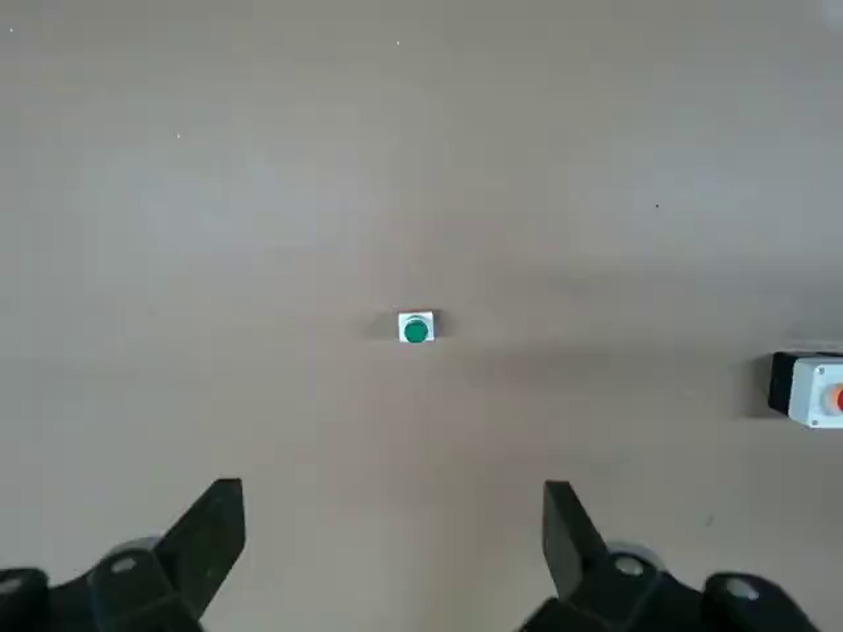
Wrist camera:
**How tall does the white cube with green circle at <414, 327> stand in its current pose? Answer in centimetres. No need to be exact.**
6 cm

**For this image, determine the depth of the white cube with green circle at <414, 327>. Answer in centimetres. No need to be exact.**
53 cm

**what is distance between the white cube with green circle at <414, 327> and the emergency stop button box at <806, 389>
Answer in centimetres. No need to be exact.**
43 cm

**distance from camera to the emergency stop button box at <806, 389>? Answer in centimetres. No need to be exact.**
55 cm

